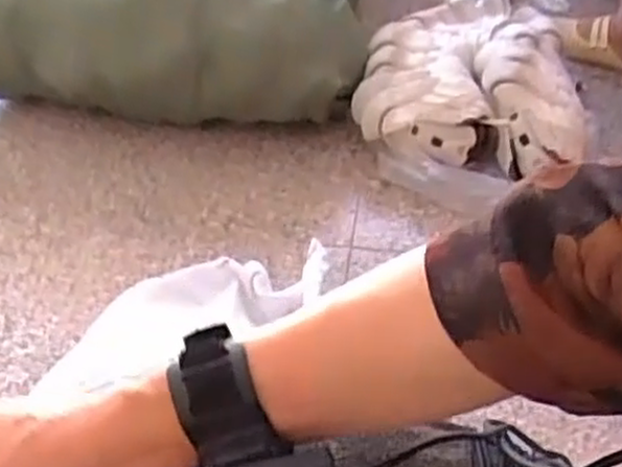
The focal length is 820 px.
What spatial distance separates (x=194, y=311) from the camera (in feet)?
3.555

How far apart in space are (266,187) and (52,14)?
0.391 metres

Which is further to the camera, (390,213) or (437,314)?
(390,213)

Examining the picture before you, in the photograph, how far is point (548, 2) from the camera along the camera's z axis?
1808 millimetres

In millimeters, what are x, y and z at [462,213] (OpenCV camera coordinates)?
(238, -30, 1274)

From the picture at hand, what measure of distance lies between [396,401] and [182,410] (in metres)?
0.094

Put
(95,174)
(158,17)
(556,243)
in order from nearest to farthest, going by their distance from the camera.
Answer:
1. (556,243)
2. (158,17)
3. (95,174)

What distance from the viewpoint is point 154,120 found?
4.705 feet

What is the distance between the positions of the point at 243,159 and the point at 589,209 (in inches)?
42.72

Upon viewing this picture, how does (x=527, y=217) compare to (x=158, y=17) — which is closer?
(x=527, y=217)

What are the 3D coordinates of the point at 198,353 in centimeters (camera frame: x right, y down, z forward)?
(-5.0, 5.4, 37.0)

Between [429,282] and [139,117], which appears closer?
[429,282]

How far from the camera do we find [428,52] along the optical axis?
1406mm

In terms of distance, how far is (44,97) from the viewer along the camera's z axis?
57.84 inches

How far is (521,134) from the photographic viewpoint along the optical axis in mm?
1298

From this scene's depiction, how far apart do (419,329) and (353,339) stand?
0.029 meters

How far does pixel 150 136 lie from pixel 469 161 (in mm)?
541

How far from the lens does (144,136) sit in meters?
1.452

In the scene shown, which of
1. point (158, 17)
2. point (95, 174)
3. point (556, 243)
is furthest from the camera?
point (95, 174)

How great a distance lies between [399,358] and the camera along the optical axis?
0.355 meters

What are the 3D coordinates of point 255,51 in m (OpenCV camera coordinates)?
(-0.078, -0.266, 1.264)

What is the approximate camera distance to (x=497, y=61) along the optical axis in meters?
1.309

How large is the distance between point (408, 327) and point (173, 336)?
0.747 meters
